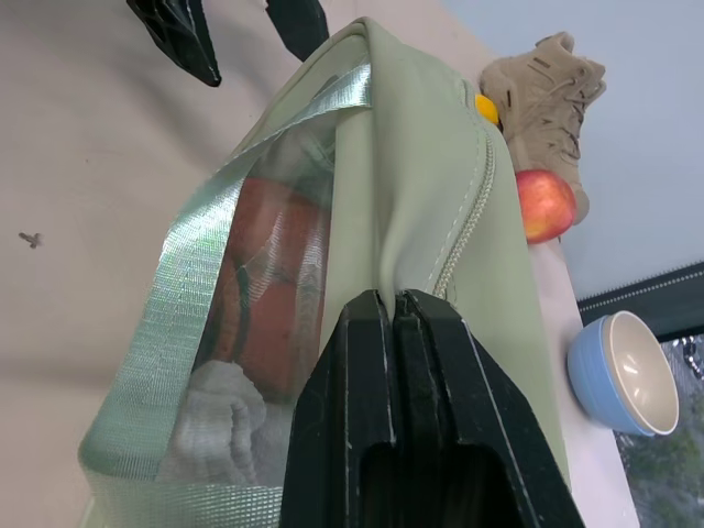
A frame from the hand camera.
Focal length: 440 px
Of the spot at pixel (55, 246) and the spot at pixel (157, 124), the one nearer the lens is the spot at pixel (55, 246).
Of the spot at pixel (453, 228) and the spot at pixel (61, 417), the one nearer the lens is the spot at pixel (453, 228).
Of the spot at pixel (127, 124) and the spot at pixel (459, 76), the one nearer the lens is the spot at pixel (459, 76).
The scene depth at the spot at pixel (103, 301) is 19.5 centimeters.
